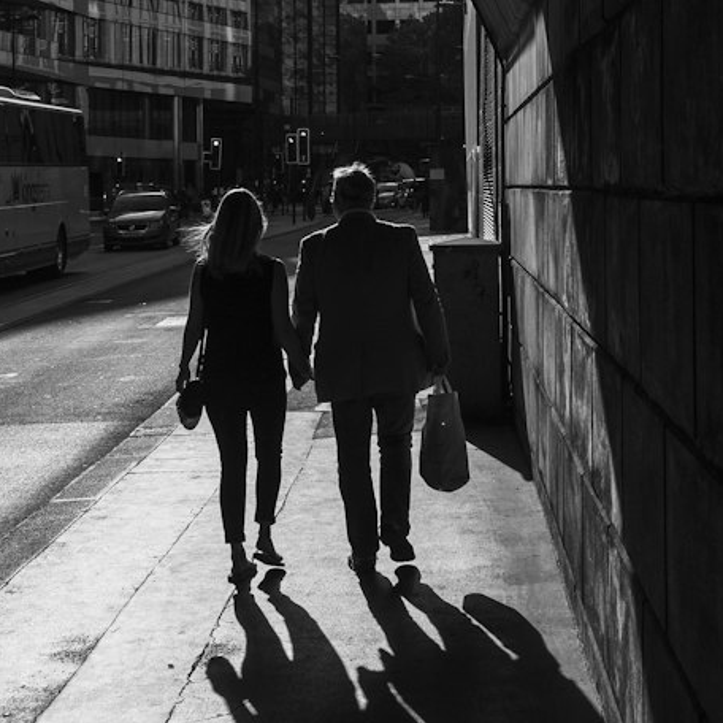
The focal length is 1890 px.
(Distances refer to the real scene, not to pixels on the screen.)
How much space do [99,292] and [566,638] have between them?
25460 mm

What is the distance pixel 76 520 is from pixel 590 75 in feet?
18.2

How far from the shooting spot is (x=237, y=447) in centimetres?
836

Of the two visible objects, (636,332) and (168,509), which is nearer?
(636,332)

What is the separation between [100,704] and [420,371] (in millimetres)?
2450

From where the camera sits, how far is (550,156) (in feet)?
24.6

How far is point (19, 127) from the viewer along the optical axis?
33.7 metres

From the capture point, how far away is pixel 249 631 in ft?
23.7

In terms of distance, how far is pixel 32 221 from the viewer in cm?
3434

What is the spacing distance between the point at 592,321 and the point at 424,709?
1383mm

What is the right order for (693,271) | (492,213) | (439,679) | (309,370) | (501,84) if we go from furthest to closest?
1. (492,213)
2. (501,84)
3. (309,370)
4. (439,679)
5. (693,271)

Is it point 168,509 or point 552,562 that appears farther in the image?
point 168,509

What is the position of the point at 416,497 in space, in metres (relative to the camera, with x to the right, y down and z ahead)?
(0.30, 0.74, 10.34)

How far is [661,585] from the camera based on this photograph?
402cm

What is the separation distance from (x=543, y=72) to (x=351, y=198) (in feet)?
3.31

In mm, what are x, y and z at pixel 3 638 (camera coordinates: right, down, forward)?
(-1396, 1080, 7415)

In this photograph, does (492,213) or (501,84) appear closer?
(501,84)

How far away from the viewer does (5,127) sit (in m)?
32.5

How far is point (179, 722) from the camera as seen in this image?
5961 mm

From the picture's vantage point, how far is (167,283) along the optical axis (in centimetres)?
3387

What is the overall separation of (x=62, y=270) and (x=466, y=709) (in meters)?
32.7

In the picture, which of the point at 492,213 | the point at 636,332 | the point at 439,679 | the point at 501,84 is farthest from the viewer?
the point at 492,213

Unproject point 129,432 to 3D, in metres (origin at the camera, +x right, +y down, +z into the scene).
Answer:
(-1.83, 0.56, 14.95)
